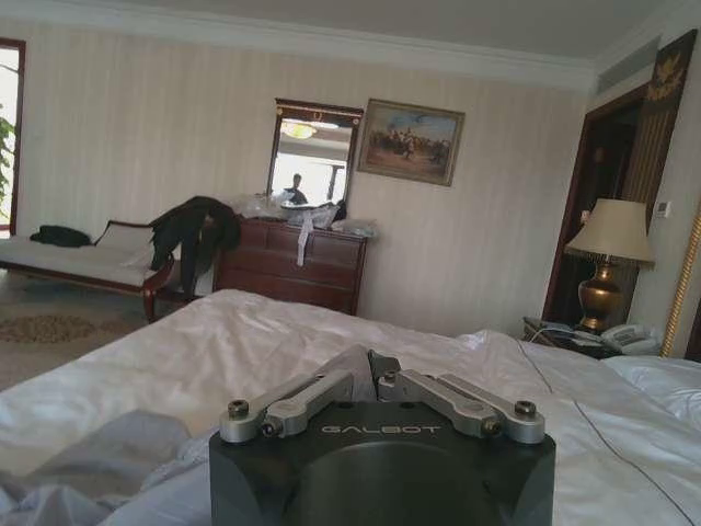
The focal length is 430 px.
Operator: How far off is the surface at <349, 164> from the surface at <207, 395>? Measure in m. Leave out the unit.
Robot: 2.99
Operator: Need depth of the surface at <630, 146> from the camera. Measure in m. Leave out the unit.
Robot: 3.19
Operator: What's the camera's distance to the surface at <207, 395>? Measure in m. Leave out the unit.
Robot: 0.92
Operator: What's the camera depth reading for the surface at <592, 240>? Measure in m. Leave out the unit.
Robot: 2.27
